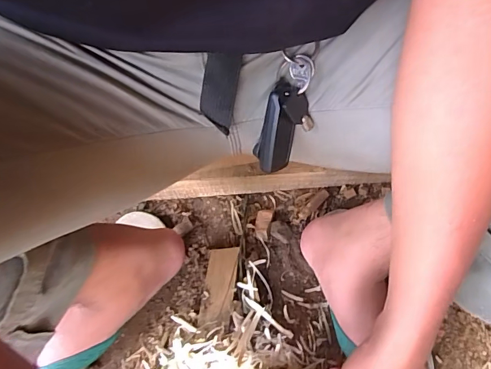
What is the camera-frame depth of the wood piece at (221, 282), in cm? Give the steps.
Opposite edges: (225, 248), (213, 325)
Actual size across the line of sight ≈ 9.4 cm
Apparent size = √((225 - 213)² + (325 - 248)²) = 78 px
Focal length ≈ 410 px
Depth = focal length · actual size / apparent size = 410 · 9.4 / 78 = 49.4 cm
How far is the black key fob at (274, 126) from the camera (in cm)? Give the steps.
Opposite edges: (287, 81), (267, 173)
Actual size across the line of sight ≈ 7.6 cm
Apparent size = √((287 - 267)² + (173 - 81)²) = 94 px
Depth = focal length · actual size / apparent size = 410 · 7.6 / 94 = 33.1 cm
